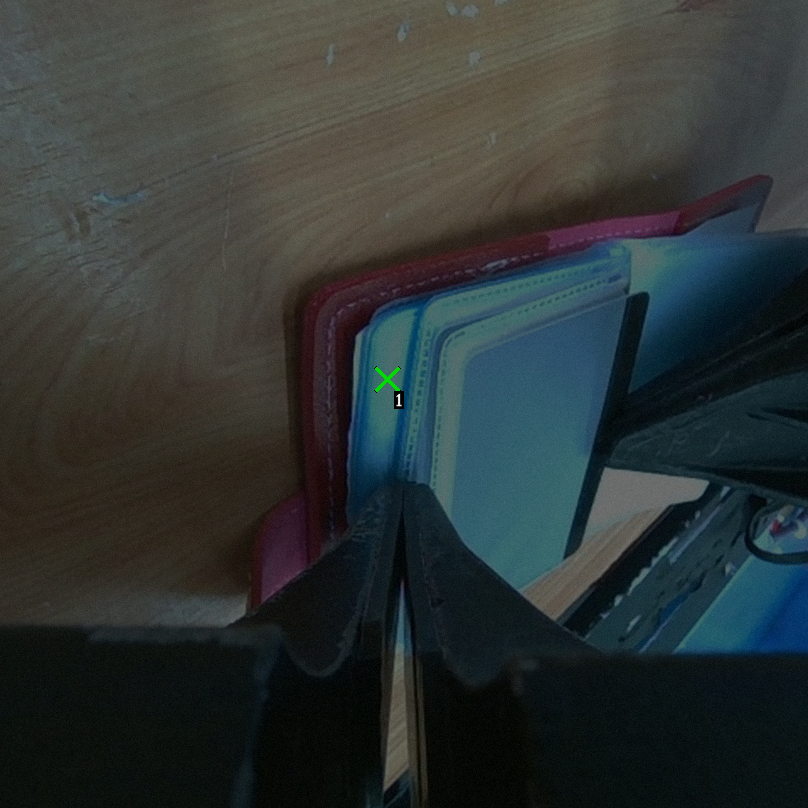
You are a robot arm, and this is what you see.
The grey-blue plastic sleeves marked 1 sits 1.3 in from the gripper's fingertips.
